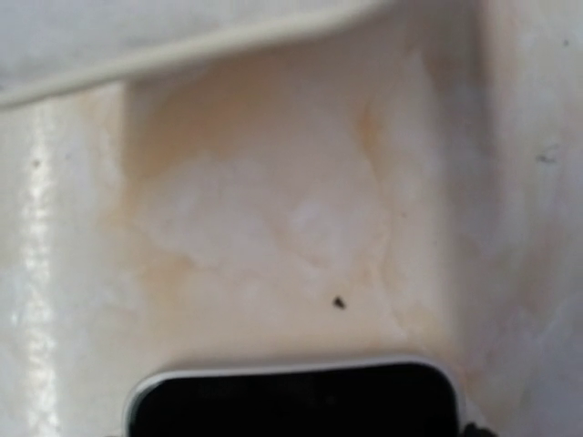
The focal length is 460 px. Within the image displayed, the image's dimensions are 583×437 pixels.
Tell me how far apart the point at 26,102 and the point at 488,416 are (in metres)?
0.137

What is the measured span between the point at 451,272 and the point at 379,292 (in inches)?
0.72

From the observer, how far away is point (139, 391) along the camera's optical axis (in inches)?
3.86

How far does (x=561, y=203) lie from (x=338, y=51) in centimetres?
6.9

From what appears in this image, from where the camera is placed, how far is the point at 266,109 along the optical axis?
10.7 cm

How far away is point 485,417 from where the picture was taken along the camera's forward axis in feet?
0.336

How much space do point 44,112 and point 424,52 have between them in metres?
0.095

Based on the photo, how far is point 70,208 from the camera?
0.334 ft

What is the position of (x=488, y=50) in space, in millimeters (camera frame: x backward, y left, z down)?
(-113, -53, -44)

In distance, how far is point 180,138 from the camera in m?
0.105

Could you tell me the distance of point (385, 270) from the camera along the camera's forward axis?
10.5 cm

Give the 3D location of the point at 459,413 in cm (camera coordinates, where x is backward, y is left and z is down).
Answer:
(-10.2, -4.1, 4.6)

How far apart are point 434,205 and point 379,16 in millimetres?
50

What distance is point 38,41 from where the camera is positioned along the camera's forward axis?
0.347ft

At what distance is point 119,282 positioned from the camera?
3.97 inches

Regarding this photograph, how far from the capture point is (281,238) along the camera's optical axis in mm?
104

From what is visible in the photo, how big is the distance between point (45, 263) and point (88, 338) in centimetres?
2.0

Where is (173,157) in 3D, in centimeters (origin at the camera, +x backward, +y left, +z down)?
(-10.5, 2.6, -1.4)
